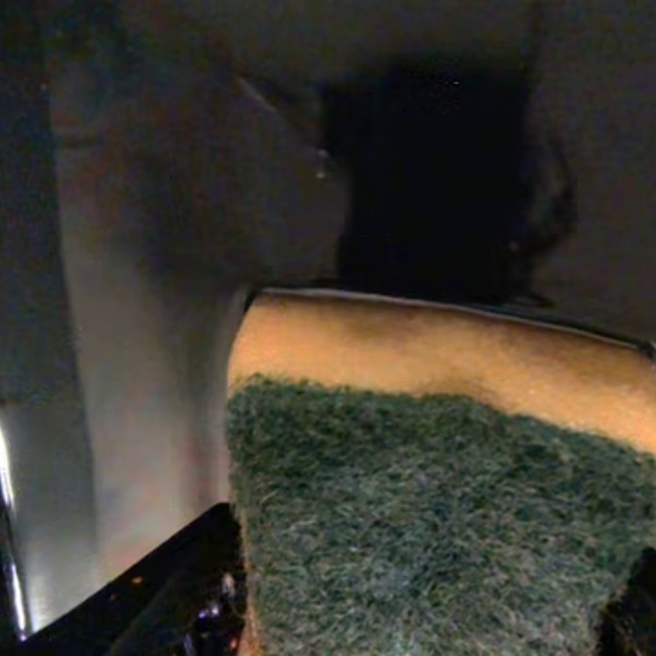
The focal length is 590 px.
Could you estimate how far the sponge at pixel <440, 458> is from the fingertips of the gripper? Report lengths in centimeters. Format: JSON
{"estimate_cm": 3.4}

